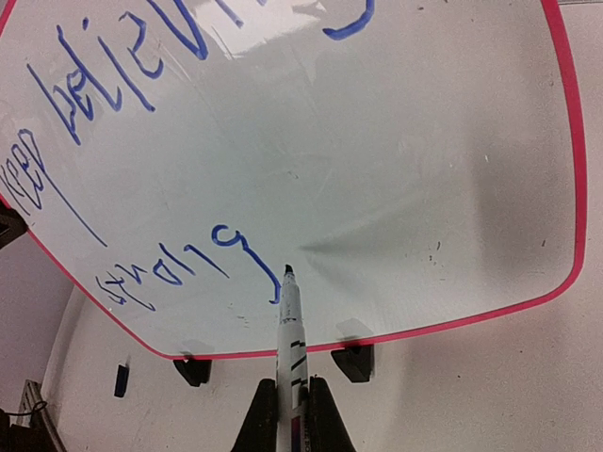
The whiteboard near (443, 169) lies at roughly 117 mm from the camera.
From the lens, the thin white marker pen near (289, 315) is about 114 mm away.
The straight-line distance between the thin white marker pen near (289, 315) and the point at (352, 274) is 55 mm.
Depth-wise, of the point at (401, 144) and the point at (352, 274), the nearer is the point at (401, 144).
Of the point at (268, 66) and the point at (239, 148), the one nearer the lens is the point at (268, 66).
